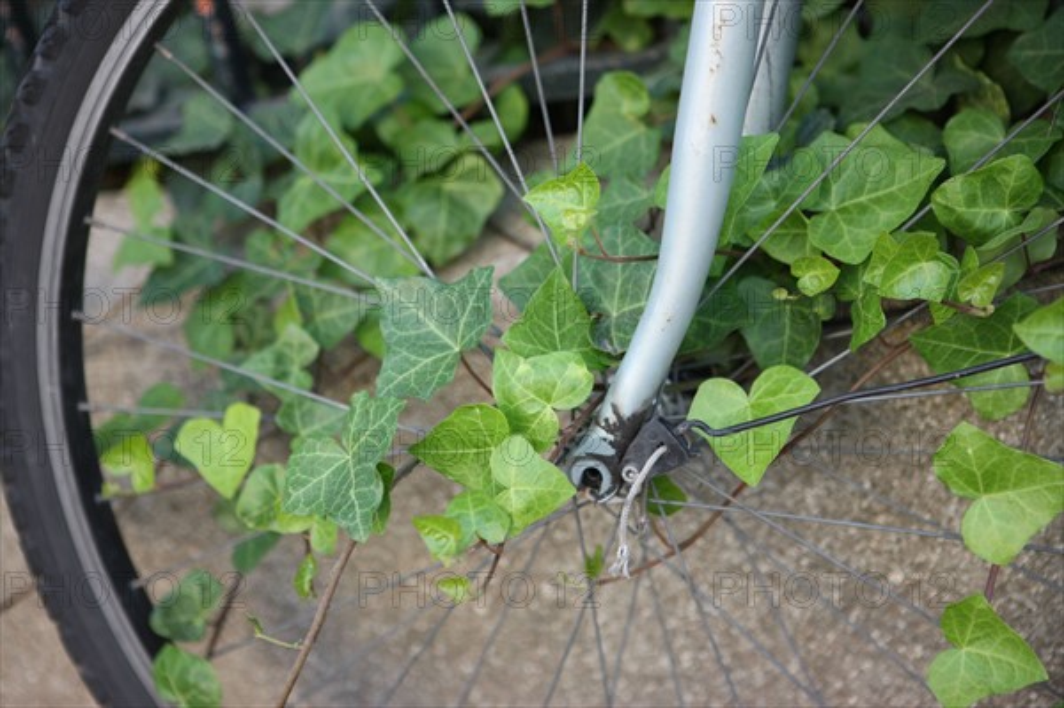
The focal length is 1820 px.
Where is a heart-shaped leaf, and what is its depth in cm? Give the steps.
Pixel: (999, 492)
Edge pixels: (953, 432), (1032, 534)
Apparent size = √((1032 - 953)² + (534 - 432)²) = 129 px
Physical size ≈ 5.6 cm
Distance from the camera = focal length × physical size / apparent size = 1820 × 5.6 / 129 = 79.0 cm
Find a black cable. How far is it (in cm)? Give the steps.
Pixel: (853, 398)
Edge pixels: (680, 433), (1034, 355)
Apparent size = √((1034 - 680)² + (433 - 355)²) = 362 px
Physical size ≈ 16.0 cm
Distance from the camera = focal length × physical size / apparent size = 1820 × 16.0 / 362 = 80.4 cm
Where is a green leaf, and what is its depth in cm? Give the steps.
Pixel: (344, 467)
Edge pixels: (316, 515), (387, 398)
Apparent size = √((387 - 316)² + (515 - 398)²) = 137 px
Physical size ≈ 6.4 cm
Distance from the camera = focal length × physical size / apparent size = 1820 × 6.4 / 137 = 85.0 cm
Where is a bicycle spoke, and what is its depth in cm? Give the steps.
Pixel: (231, 261)
Edge pixels: (86, 222), (373, 300)
Apparent size = √((373 - 86)² + (300 - 222)²) = 297 px
Physical size ≈ 16.2 cm
Distance from the camera = focal length × physical size / apparent size = 1820 × 16.2 / 297 = 99.3 cm
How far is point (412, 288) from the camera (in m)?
0.86
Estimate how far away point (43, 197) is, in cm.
93.5
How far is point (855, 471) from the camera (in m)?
0.97
